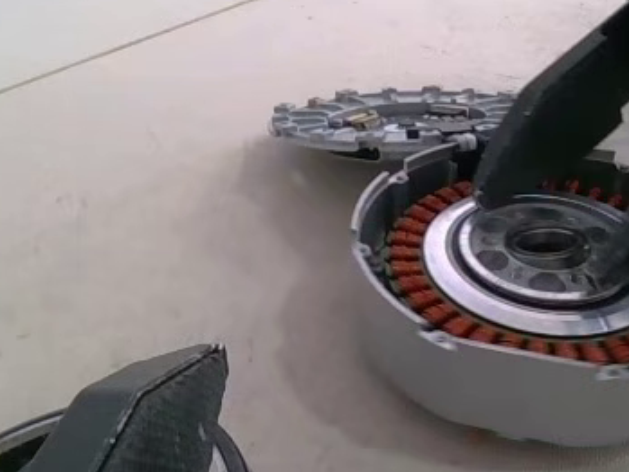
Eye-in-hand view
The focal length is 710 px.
Find out if the lid at (381, 121) is farther than 300 mm from the camera
(yes/no) no
need distance the surface at (619, 393) to the surface at (379, 96)
(in mm) Reply in plain English. My estimate is 148 mm.
Report the depth value at the surface at (619, 393). (in mm) Reply in plain English. 133 mm or so.
Distance between the lid at (381, 121) and the surface at (617, 364) please
(in mm) Reply in plain English. Roughly 123 mm in a straight line.
Verify: the surface at (606, 202) has smaller depth from the camera than the surface at (617, 364). (yes/no) no
Find which of the surface at (318, 220) and the surface at (608, 373) lies farther from the camera. Reply in plain English. I think the surface at (318, 220).
